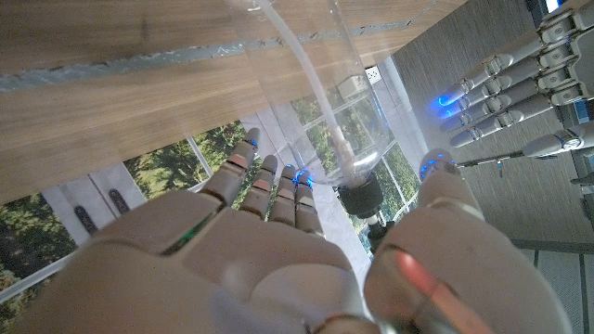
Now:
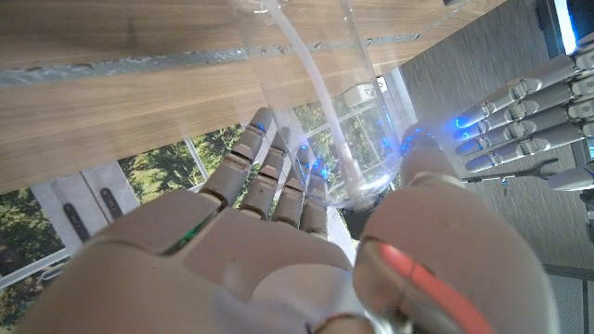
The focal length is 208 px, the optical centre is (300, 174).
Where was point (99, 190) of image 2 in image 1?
[108, 192]
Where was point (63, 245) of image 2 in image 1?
[77, 246]
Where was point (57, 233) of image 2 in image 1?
[70, 235]
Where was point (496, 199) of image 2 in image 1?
[492, 181]
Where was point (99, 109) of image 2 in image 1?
[110, 108]
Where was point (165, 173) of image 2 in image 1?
[170, 172]
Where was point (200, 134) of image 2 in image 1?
[201, 131]
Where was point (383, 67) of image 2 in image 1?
[376, 56]
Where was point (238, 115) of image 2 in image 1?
[238, 111]
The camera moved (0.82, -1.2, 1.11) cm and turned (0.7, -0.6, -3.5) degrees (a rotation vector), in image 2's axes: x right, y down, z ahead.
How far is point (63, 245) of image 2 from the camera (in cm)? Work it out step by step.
Match in image 1: (77, 246)
Lens distortion: small
With the camera's turn undone = (77, 246) rotated by (-0.7, 0.6, 3.5) degrees = (77, 234)
Shift in x = 77 - 63 = 14 px
Pixels from centre = 77 - 300 = -223 px
Depth = (focal length × move right - pixels from centre × move ahead) / shift = (208 × 0.82 - (-223) × 1.11) / 14 = (170.56 - (-247.53)) / 14 = 418.09 / 14 = 29.9 cm
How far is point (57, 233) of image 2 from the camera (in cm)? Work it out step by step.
Match in image 1: (70, 235)
Lens distortion: small
With the camera's turn undone = (70, 235) rotated by (-0.7, 0.6, 3.5) degrees = (71, 223)
Shift in x = 71 - 57 = 14 px
Pixels from centre = 71 - 300 = -229 px
Depth = (focal length × move right - pixels from centre × move ahead) / shift = (208 × 0.82 - (-229) × 1.11) / 14 = (170.56 - (-254.19)) / 14 = 424.75 / 14 = 30.3 cm
